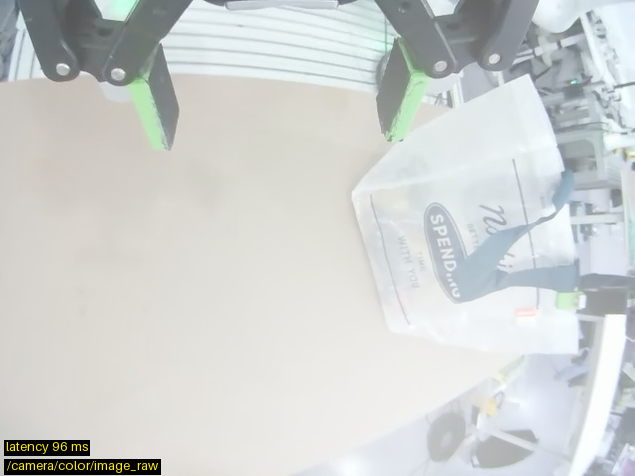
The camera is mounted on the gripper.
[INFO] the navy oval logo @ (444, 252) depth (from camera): 37.2 cm
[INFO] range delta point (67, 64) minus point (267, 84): -35.2 cm
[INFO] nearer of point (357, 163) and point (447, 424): point (357, 163)
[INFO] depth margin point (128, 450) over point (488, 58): 22.9 cm
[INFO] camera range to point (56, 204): 29.8 cm
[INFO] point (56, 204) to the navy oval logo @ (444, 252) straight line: 41.1 cm
